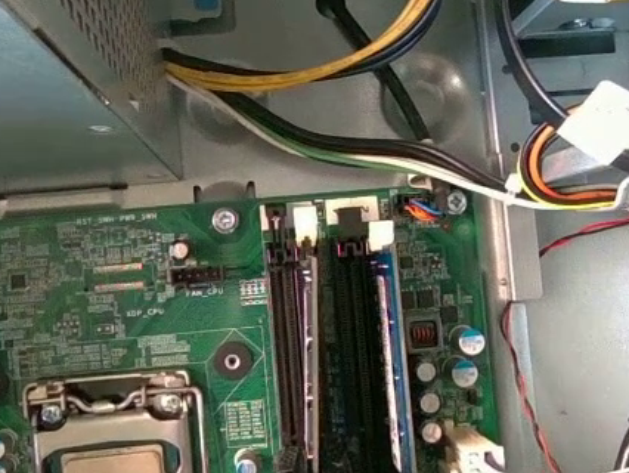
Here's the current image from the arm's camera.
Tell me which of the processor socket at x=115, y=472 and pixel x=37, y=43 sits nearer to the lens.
pixel x=37, y=43
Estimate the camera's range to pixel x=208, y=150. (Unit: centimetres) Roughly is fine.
19 cm
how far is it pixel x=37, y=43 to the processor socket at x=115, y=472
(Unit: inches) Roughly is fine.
6 in
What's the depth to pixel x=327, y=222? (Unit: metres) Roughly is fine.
0.17 m
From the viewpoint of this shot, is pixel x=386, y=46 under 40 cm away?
yes
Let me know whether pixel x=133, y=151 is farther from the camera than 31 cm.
no
